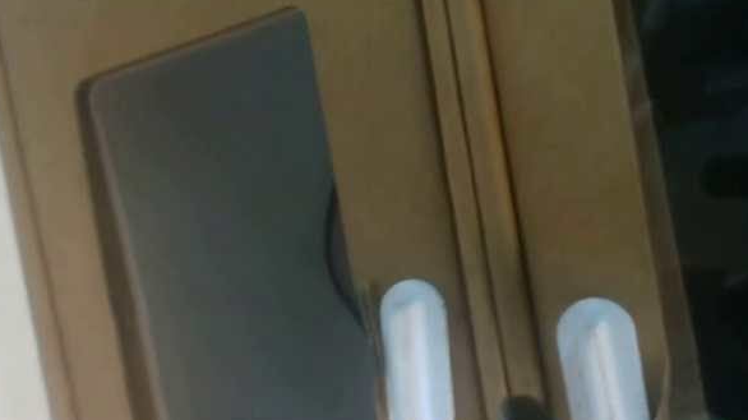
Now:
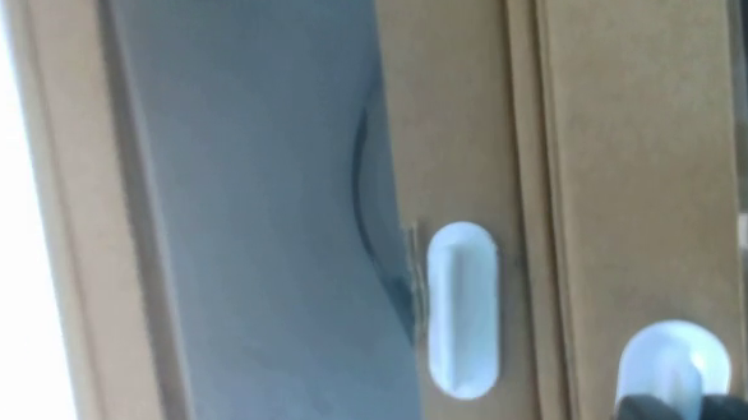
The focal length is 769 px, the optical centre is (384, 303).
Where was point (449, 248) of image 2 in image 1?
[399, 304]
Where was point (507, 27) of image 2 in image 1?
[430, 103]
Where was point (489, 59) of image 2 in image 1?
[418, 133]
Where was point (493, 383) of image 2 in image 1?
out of view
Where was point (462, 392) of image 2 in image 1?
out of view
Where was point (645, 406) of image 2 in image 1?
on the gripper
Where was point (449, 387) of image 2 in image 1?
out of view
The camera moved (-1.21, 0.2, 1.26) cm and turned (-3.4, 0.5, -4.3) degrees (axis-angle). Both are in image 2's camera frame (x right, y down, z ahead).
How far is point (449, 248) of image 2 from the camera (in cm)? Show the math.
In image 1: (399, 304)
Lens distortion: small
Without the rotation = (399, 304) rotated by (3.4, -0.5, 4.3) degrees = (394, 259)
Shift in x = 394 − 449 = -55 px
Pixels from centre = 394 − 384 = 10 px
Depth = (focal length × move right − pixels from centre × move ahead) ÷ shift = (769 × (-1.21) − 10 × 1.26) ÷ (-55) = (-930.49 − 12.6) ÷ (-55) = -943.09 ÷ (-55) = 17.1 cm
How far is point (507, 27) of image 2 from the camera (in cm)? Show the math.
In image 1: (430, 103)
Lens distortion: small
Without the rotation = (430, 103) rotated by (3.4, -0.5, 4.3) degrees = (441, 57)
Shift in x = 441 − 507 = -66 px
Pixels from centre = 441 − 384 = 57 px
Depth = (focal length × move right − pixels from centre × move ahead) ÷ shift = (769 × (-1.21) − 57 × 1.26) ÷ (-66) = (-930.49 − 71.82) ÷ (-66) = -1002.31 ÷ (-66) = 15.2 cm
